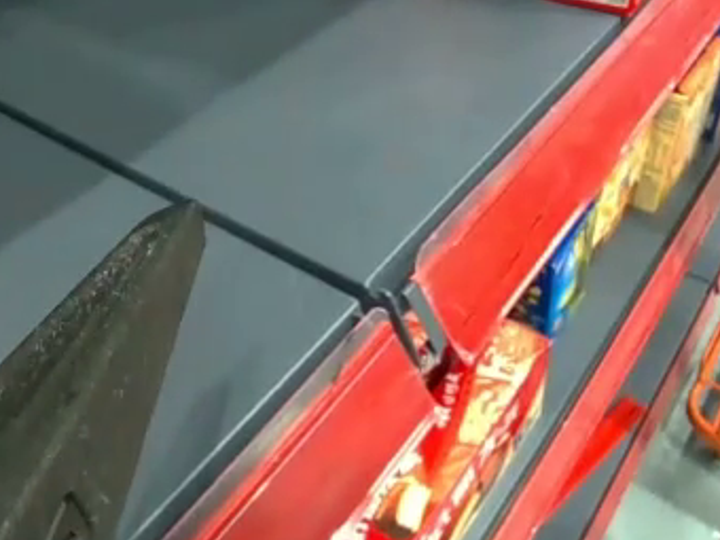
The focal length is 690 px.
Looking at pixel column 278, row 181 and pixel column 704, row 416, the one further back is pixel column 704, row 416.
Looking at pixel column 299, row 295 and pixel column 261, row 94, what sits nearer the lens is pixel column 299, row 295.
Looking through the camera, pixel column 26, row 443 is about 3 inches away.
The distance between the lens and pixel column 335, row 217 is 9 inches.
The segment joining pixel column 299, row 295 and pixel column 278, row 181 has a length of 2 inches.
